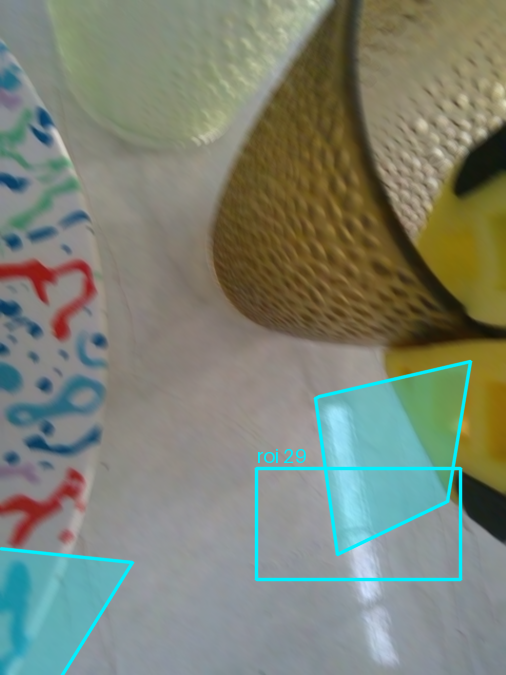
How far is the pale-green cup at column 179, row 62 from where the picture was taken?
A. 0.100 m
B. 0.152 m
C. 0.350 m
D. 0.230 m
A
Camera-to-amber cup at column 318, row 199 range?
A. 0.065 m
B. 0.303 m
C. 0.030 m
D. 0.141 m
A
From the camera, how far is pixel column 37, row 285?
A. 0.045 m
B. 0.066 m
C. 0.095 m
C
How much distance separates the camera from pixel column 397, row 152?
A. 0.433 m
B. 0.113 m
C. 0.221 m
B
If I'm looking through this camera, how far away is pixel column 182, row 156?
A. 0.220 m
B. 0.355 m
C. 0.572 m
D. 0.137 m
D
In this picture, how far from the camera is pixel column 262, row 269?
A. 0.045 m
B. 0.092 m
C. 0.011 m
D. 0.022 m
B
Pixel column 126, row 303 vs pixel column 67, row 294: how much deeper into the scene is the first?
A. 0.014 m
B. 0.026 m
B
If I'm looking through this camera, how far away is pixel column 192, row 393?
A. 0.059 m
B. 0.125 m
B
